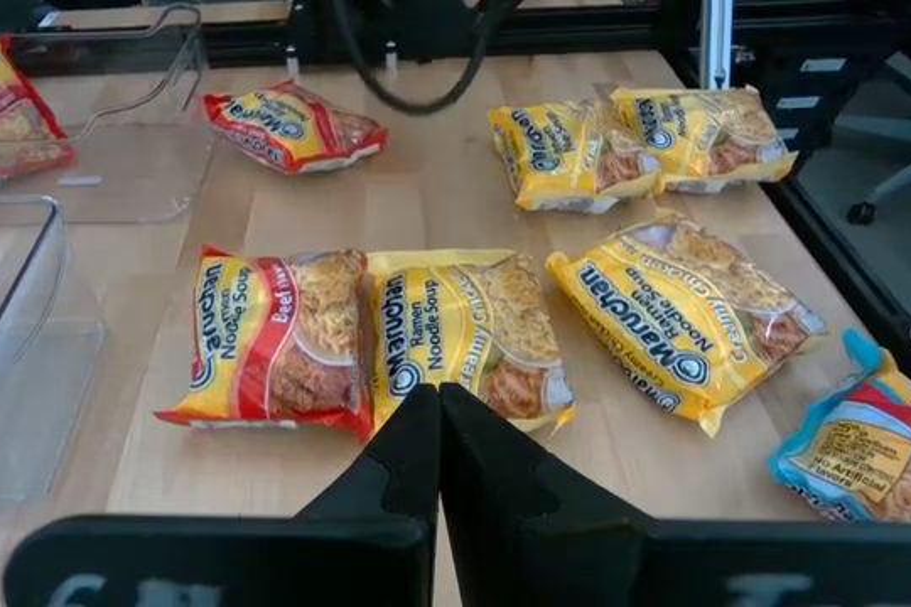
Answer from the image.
Operator: Would moving the gripper leftward in the image take it from the red beef pack located at (267, 338) toward the yellow pack located at (463, 329)?
[a] yes [b] no
Robot: b
Operator: From the camera's view, which way would the red beef pack located at (267, 338) have to be slid to move it toward the gripper, left or right?
[a] left [b] right
Robot: b
